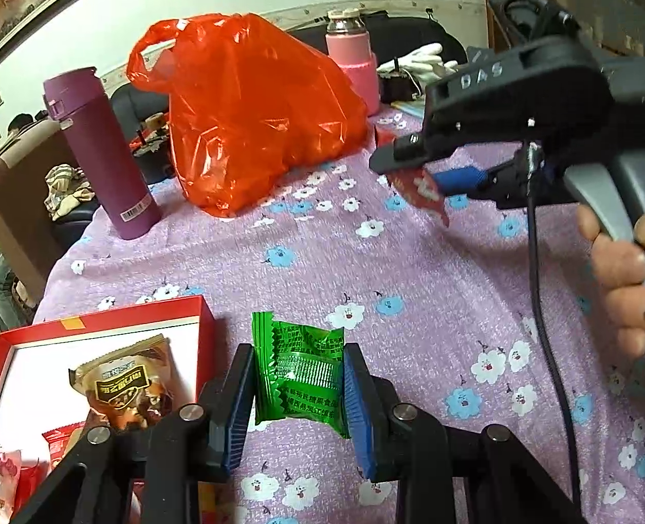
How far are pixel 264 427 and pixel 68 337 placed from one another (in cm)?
21.1

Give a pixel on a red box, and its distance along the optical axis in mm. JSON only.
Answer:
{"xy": [31, 335], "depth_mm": 210}

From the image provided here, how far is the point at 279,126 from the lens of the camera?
32.7 centimetres

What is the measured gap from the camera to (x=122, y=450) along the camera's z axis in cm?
6.0

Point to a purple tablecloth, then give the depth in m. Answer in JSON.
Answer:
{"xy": [416, 268], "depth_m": 0.252}

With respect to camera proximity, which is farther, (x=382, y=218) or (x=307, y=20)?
(x=307, y=20)

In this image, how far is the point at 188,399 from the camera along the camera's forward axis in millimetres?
186

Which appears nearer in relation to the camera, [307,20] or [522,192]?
[522,192]

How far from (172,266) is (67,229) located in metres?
1.176

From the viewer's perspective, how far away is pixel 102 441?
0.056 metres

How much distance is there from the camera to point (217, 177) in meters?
0.318

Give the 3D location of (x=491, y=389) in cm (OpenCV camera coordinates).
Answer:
(11.0, 8.0, 17.1)

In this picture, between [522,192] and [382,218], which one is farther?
[382,218]

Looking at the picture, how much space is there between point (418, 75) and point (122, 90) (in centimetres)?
155.4

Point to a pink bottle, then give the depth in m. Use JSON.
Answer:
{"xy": [352, 57], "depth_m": 0.419}

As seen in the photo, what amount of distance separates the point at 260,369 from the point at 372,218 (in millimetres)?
220

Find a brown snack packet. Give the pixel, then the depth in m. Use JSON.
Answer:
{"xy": [128, 386], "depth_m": 0.162}

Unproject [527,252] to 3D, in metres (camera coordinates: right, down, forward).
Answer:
(0.187, -0.010, 0.245)

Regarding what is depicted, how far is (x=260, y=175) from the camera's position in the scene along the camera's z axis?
0.340 m

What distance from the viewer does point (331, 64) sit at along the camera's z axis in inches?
14.12

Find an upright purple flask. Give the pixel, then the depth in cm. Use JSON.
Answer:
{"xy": [100, 155], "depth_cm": 27.1}

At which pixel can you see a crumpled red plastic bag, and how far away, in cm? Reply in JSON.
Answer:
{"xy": [252, 113], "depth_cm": 30.7}

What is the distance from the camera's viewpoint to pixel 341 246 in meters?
0.283
